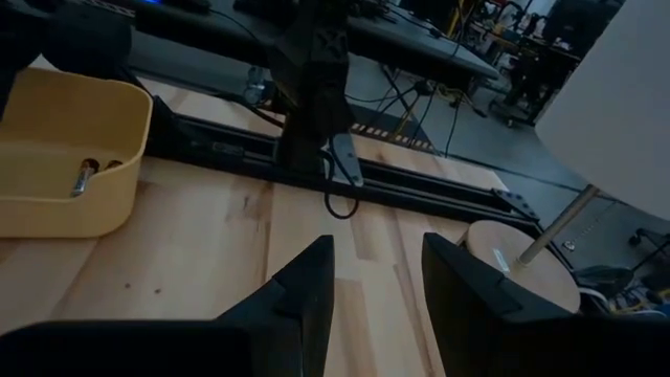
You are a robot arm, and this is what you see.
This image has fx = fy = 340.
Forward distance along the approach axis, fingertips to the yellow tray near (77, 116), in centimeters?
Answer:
Something like 23.7 cm.
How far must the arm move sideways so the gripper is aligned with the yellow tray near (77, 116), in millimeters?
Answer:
264 mm left or so.
